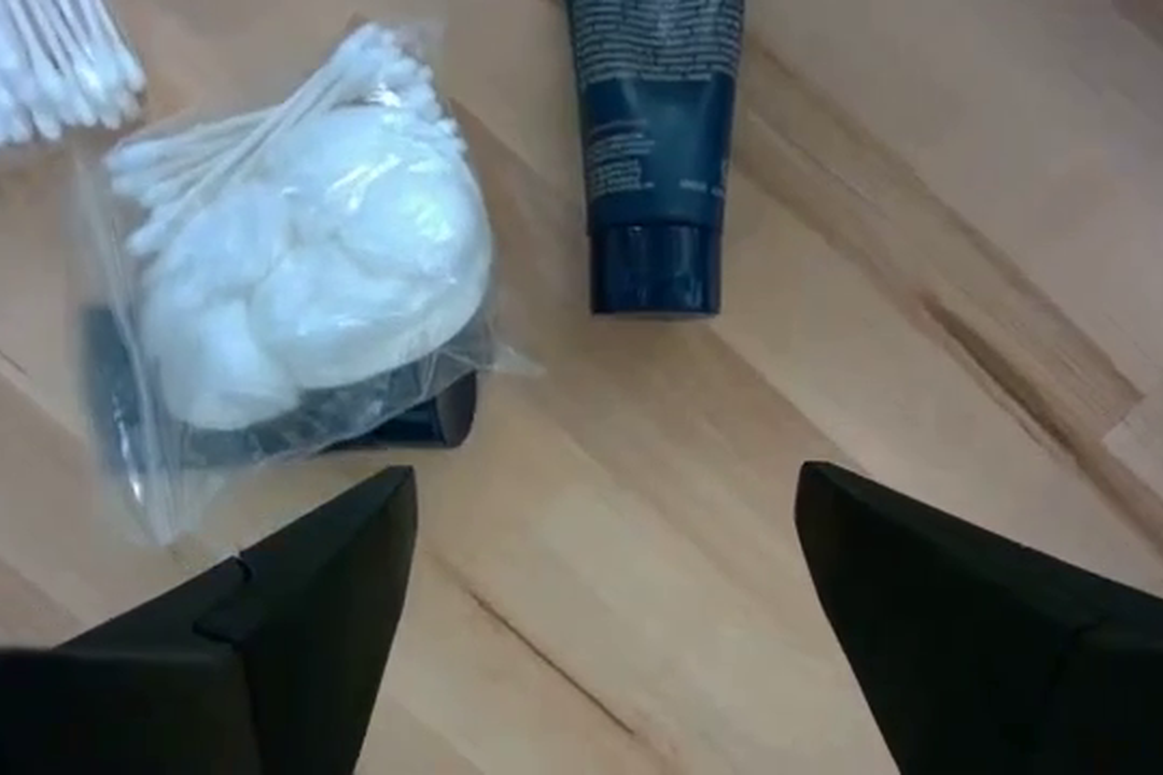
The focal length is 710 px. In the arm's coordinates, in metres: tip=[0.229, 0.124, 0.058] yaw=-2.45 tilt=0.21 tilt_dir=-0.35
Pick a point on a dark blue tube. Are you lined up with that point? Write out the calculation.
Dark blue tube: pixel (657, 46)
Spot straight below the gripper: (629, 408)
Gap right in the image ~ 0.005 m
Gap up in the image ~ 0.083 m
Image right, in the arm's axes = (cos(yaw), sin(yaw)) = (cos(-2.45), sin(-2.45)) = (-0.770, -0.638)
Image up, in the arm's axes = (-sin(yaw), cos(yaw)) = (0.638, -0.770)
Move = gap right * image right + gap up * image up = 0.005 * (-0.770, -0.638) + 0.083 * (0.638, -0.770) = (0.049, -0.067) m
New position = tip + move = (0.229, 0.124) + (0.049, -0.067) = (0.278, 0.057) m
Distance to move = sqrt(0.049**2 + (-0.067)**2) = 0.083 m
Lined up (within 0.02 m)? 0.083 >= 0.02, so no
